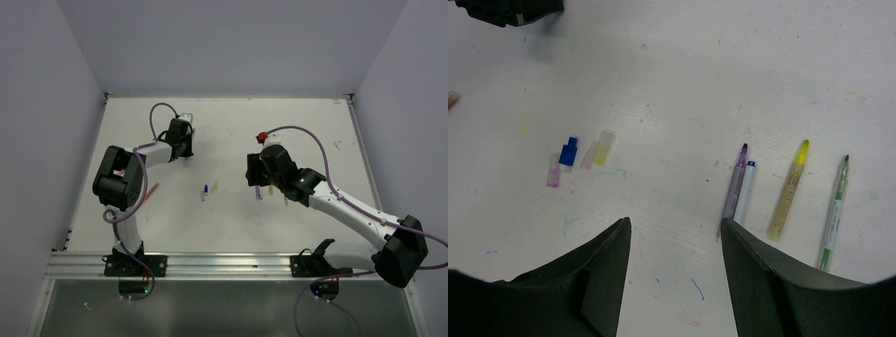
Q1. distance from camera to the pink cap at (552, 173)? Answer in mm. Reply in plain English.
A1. I'd say 329 millimeters.

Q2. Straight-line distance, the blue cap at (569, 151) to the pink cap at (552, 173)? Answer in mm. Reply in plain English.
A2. Best guess: 39 millimeters.

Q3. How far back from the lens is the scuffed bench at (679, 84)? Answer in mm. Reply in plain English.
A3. That's 305 millimeters.

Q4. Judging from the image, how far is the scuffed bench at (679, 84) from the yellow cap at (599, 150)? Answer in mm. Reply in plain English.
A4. That's roughly 117 millimeters.

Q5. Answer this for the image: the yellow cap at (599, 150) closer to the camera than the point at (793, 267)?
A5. no

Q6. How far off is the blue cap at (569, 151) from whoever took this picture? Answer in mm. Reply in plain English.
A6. The blue cap at (569, 151) sits about 314 millimeters away.

